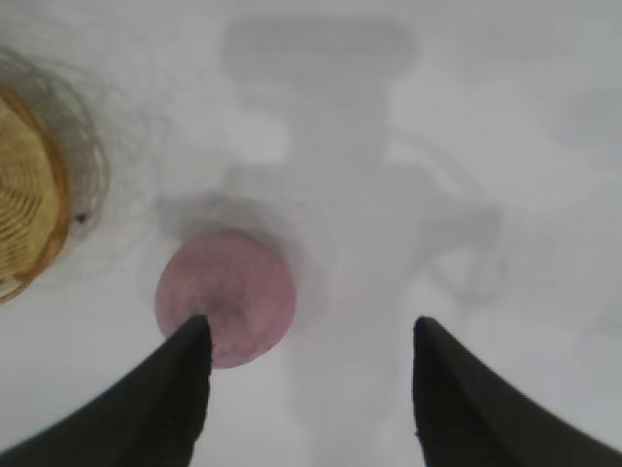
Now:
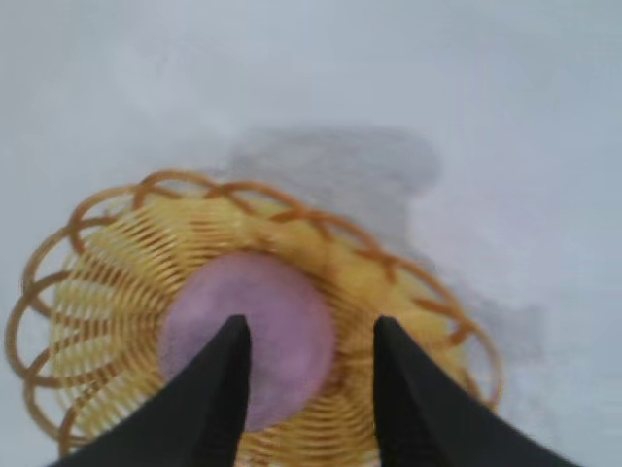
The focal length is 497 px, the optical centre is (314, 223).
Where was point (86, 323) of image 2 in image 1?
out of view
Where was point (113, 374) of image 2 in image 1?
out of view
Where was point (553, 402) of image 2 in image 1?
[202, 153]
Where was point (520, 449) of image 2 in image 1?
on the gripper
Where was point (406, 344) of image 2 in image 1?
on the gripper
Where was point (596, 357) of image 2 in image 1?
[223, 104]
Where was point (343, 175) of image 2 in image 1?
out of view
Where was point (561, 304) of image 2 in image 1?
[177, 66]
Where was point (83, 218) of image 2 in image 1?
out of view
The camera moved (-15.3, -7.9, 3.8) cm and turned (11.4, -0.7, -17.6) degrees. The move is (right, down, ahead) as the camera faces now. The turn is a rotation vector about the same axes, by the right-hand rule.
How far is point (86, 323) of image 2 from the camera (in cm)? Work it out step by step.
In image 1: out of view, so can't triangulate
Depth ≈ 20.0 cm
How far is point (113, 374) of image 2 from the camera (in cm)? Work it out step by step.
In image 1: out of view, so can't triangulate
Depth ≈ 20.0 cm
